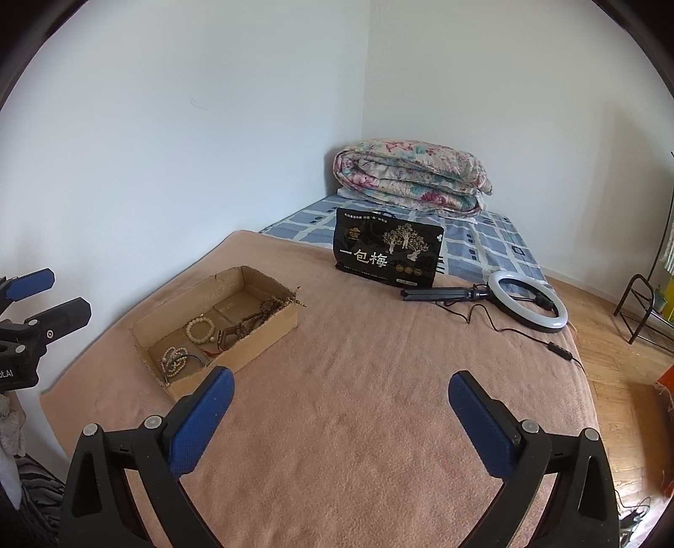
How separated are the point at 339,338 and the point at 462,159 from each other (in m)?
0.986

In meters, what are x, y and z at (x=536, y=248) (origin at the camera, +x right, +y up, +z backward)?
(1.343, 0.302, -1.376)

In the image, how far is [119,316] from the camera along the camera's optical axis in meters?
0.430

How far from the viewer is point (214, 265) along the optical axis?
611 mm

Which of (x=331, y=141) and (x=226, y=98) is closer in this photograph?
(x=226, y=98)

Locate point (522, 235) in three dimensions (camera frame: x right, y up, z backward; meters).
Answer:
(1.222, 0.383, -1.377)

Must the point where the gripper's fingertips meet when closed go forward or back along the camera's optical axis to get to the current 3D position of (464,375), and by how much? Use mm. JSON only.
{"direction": "back", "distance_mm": 32}

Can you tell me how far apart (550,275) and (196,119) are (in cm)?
211.2

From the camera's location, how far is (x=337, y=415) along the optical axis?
1.038ft

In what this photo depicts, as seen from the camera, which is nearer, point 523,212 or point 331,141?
point 331,141

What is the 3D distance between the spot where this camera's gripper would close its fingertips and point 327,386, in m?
0.245

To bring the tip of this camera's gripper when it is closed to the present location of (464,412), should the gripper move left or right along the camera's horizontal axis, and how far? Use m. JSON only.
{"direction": "right", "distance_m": 0.050}

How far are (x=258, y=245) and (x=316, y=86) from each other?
30.78 inches

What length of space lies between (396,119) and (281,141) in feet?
3.058

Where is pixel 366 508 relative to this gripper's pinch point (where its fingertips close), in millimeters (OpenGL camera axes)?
(29, -200, -83)

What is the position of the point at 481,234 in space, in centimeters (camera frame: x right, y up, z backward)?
(61.6, 25.5, -98.0)

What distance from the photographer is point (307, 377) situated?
366mm

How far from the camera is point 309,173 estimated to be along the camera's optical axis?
3.474ft

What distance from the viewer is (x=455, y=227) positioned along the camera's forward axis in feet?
3.301

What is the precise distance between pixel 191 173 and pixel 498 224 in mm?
1395

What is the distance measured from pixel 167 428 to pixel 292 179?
103.1cm

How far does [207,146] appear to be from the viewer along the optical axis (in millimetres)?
536

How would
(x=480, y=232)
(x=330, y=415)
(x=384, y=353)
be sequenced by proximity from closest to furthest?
(x=330, y=415)
(x=384, y=353)
(x=480, y=232)

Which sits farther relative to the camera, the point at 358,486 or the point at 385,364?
the point at 385,364

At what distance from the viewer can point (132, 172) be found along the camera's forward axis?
1.215 ft

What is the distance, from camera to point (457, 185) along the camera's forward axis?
3.295ft

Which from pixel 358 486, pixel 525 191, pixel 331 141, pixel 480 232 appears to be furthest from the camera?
pixel 525 191
